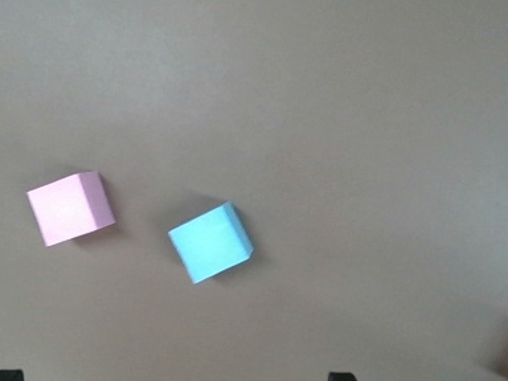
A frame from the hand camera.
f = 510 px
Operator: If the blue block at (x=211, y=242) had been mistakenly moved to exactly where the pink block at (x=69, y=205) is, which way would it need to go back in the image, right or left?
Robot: right
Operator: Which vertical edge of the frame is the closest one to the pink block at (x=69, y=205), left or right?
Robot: left
